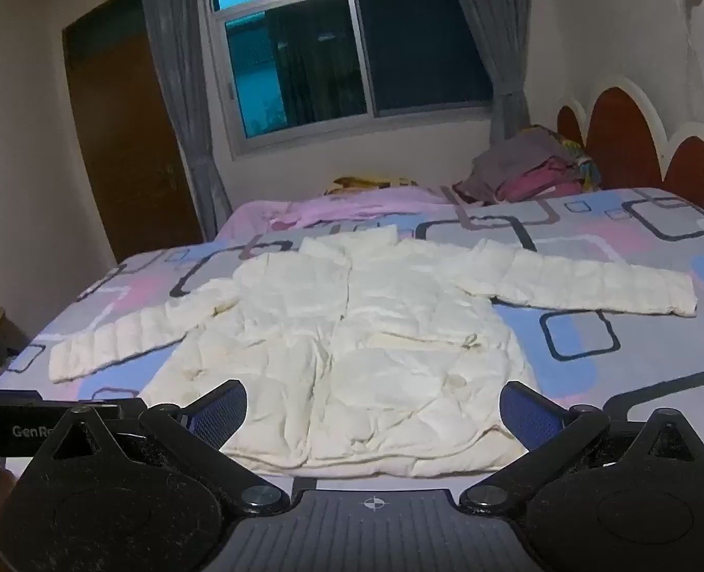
Guess how far the point at (136, 160) is from the lens.
1) 164.1 inches
2) 301.2 inches
3) 89.5 inches
=> 3) 89.5 inches
The point at (651, 348) is how far from the point at (534, 468)?
1) 9.4 inches
2) 20.2 inches
3) 43.2 inches
4) 4.4 inches
=> 2) 20.2 inches
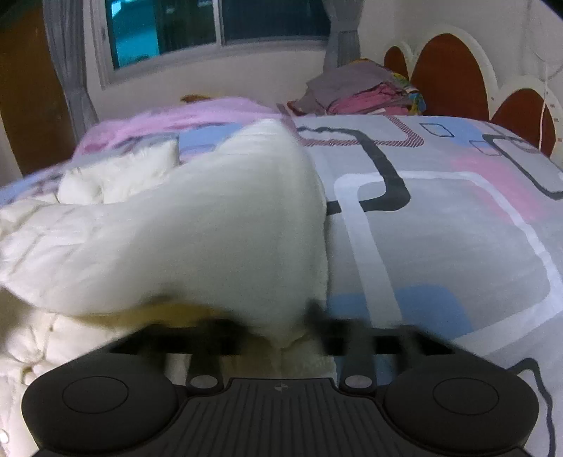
Guess how far the point at (504, 259) is from the lens.
1) 29.4 inches
2) 7.8 inches
3) 15.2 inches
=> 2) 7.8 inches
The point at (421, 420) is how far from the point at (504, 259)?
1) 10.2 inches
2) 5.4 inches
=> 1) 10.2 inches
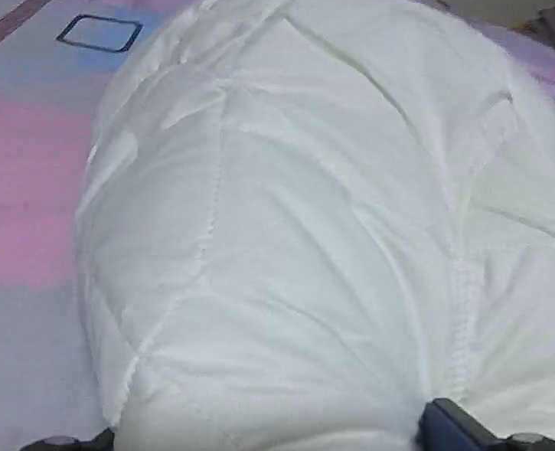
Guess how far the point at (439, 263) is from the lens.
1) 9.4 inches
2) 6.2 inches
3) 4.0 inches
4) 14.4 inches
=> 2) 6.2 inches
The point at (429, 410) is how far from the point at (379, 249)?
1) 3.7 inches
2) 7.9 inches
3) 1.8 inches
4) 0.8 inches
=> 3) 1.8 inches
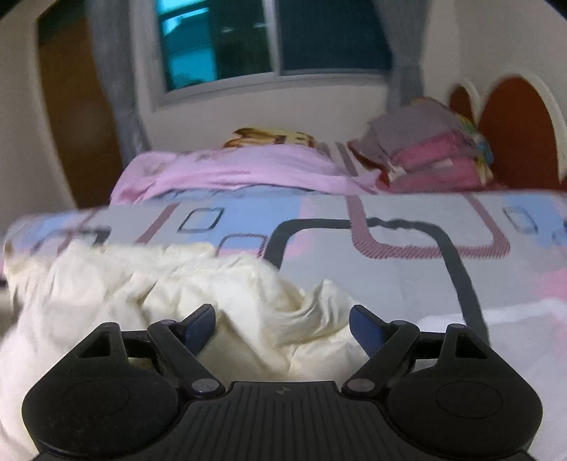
Guess how far the point at (94, 131) is from the lens.
1) 14.3 inches
2) 62.6 inches
3) 30.0 inches
=> 2) 62.6 inches
The point at (151, 154) is how far from the point at (410, 90)?
1) 125.4 inches
2) 60.2 inches
=> 2) 60.2 inches
